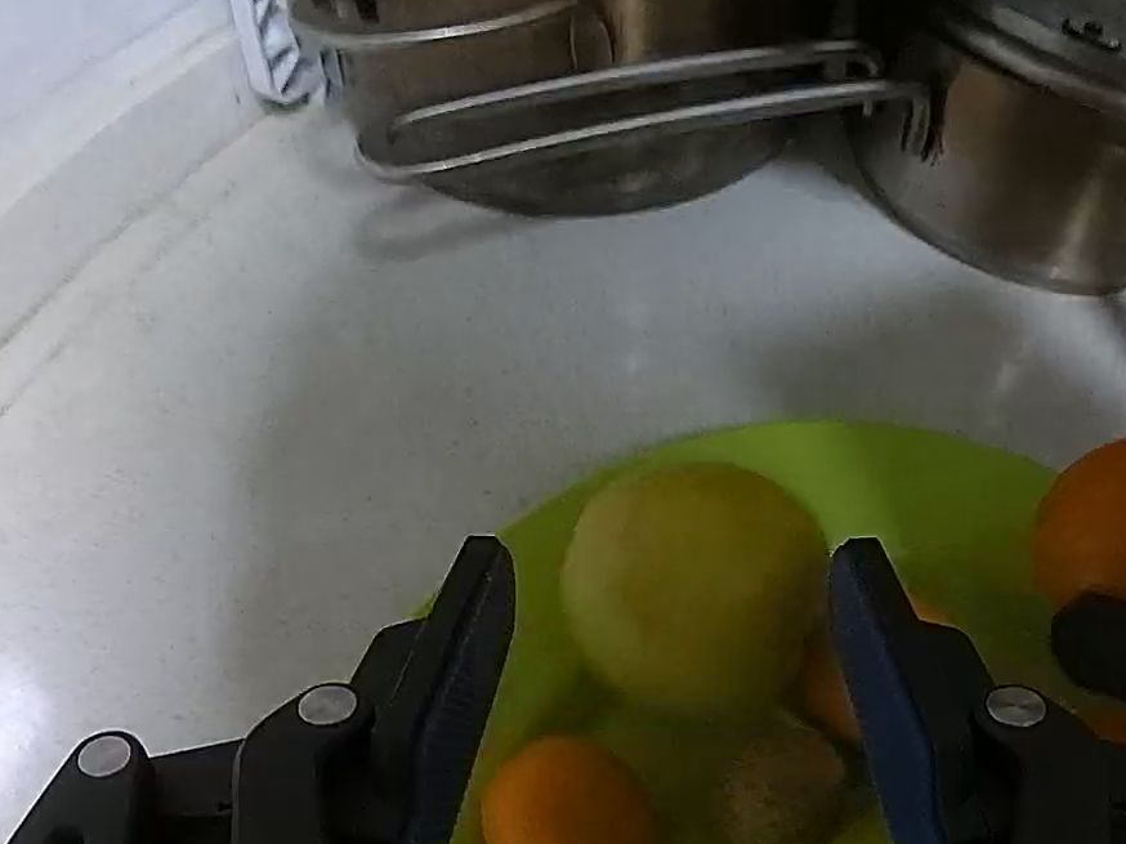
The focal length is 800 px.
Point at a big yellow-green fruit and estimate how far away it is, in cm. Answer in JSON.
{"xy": [691, 581], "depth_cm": 13.8}
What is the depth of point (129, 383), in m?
0.213
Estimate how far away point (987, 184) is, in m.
0.237
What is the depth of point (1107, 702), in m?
0.131
